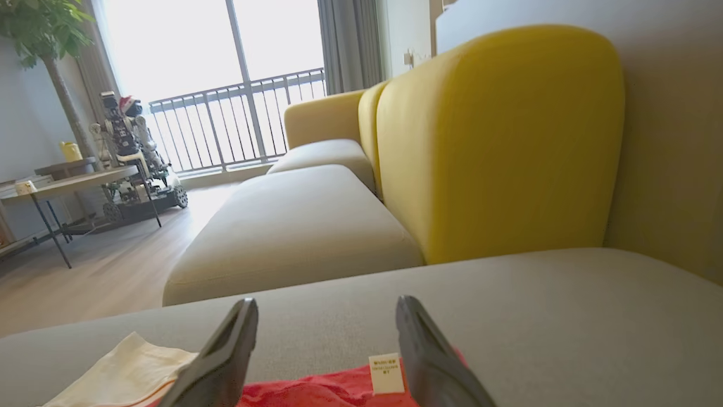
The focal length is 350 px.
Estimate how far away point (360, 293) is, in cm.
44.6
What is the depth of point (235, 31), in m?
3.268
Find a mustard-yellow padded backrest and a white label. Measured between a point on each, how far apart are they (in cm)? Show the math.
Mustard-yellow padded backrest: pixel (500, 118), depth ≈ 54.9 cm
White label: pixel (385, 365), depth ≈ 30.5 cm
Difference in the image plane ≈ 38.3 cm
Depth difference = 54.9 − 30.5 = 24.4 cm
Distance = √(difference in the image plane² + depth difference²) = √(38.3² + 24.4²) = 45.4 cm
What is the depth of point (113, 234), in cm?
254.3
